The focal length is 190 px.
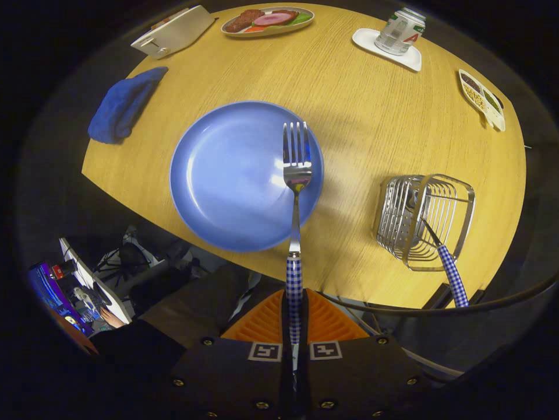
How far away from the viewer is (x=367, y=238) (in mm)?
241

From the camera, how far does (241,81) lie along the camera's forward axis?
232 millimetres

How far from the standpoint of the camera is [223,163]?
0.24 metres

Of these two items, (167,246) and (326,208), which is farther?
(167,246)

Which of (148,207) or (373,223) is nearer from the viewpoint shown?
(373,223)

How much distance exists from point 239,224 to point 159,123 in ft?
0.84

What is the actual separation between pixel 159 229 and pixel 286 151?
0.71 metres

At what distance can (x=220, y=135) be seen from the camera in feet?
0.78

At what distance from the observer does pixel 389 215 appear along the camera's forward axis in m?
0.20

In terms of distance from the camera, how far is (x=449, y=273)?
119 mm

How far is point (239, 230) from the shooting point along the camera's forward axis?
252mm

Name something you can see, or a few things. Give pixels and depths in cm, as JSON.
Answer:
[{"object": "blue plate", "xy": [227, 175], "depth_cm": 24.7}, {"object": "checked-handled fork", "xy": [296, 175], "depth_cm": 17.8}]

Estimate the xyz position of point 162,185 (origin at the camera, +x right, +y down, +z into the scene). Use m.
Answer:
(-0.192, -0.048, 0.270)

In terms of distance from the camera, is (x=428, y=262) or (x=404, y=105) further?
(x=428, y=262)

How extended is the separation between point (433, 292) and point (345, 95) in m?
0.40

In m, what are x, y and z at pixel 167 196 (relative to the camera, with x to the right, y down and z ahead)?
(-0.181, -0.027, 0.271)

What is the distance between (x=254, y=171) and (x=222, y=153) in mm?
56

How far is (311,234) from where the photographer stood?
25.0 centimetres
